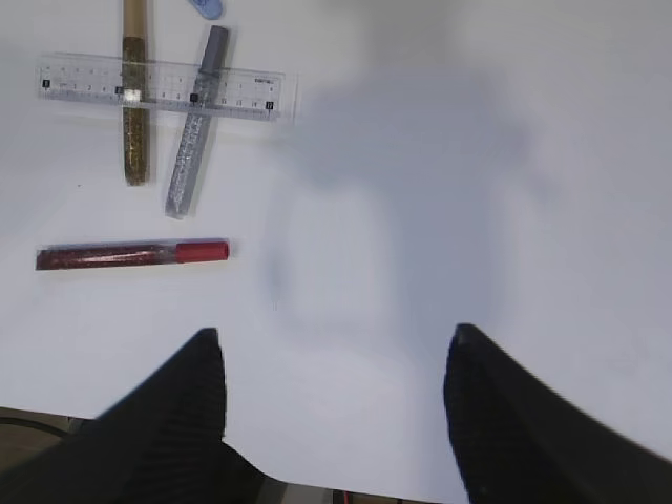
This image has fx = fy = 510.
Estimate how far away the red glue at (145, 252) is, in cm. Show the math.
Real span ≈ 13.2 cm
Edges: (35, 258), (230, 249)
Apparent span = √((230 − 35)² + (258 − 249)²) = 195 px
Depth = focal length × real span ÷ apparent span = 510 × 13.2 ÷ 195 = 34.5 cm
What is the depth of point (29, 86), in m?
0.361
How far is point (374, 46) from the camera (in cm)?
34.8
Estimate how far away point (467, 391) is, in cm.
10.3
